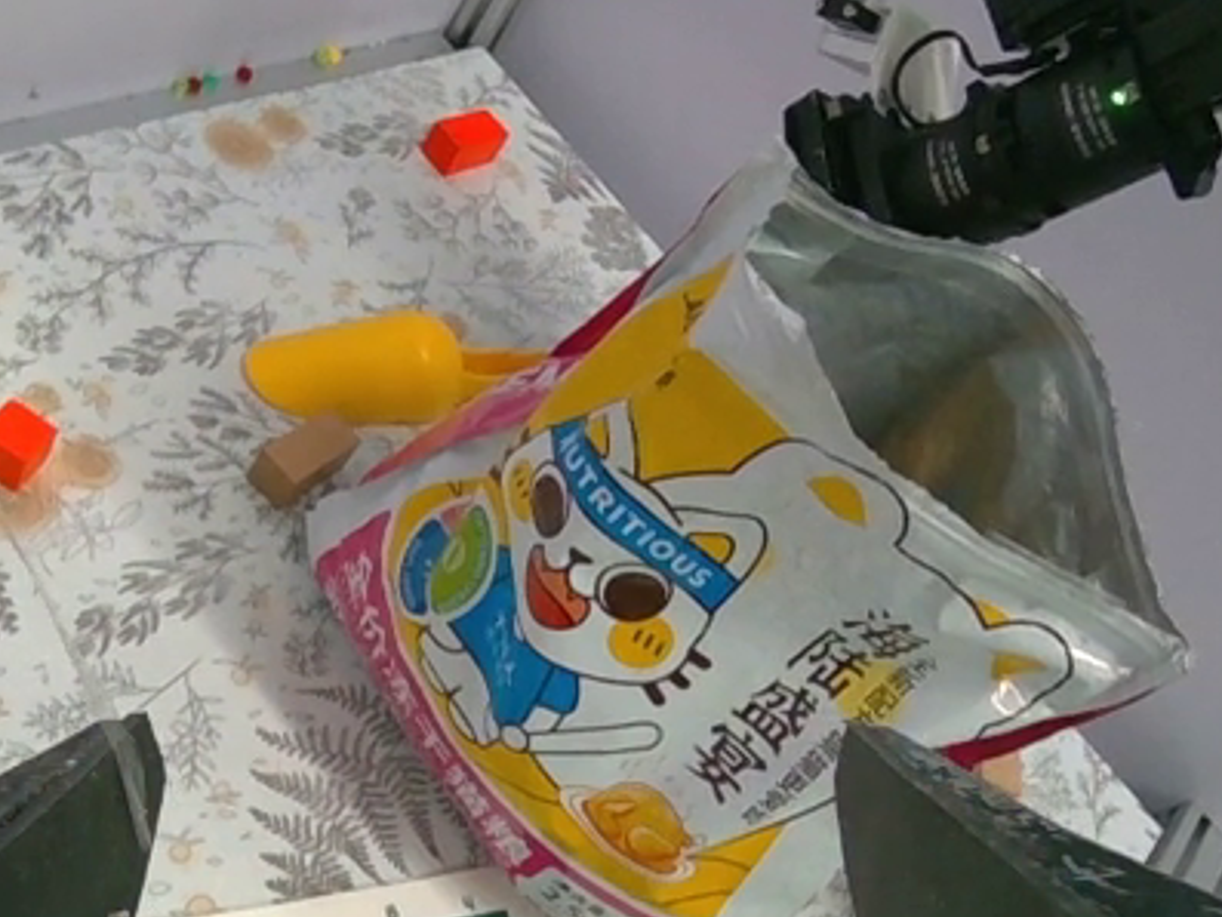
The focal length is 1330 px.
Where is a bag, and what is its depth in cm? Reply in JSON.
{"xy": [644, 583], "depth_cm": 45.6}
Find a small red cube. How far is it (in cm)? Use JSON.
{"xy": [10, 444], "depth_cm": 56.8}
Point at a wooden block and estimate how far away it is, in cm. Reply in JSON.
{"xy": [300, 460], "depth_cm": 64.3}
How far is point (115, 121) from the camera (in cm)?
73.6
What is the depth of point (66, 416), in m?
0.618
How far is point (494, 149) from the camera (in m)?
0.862
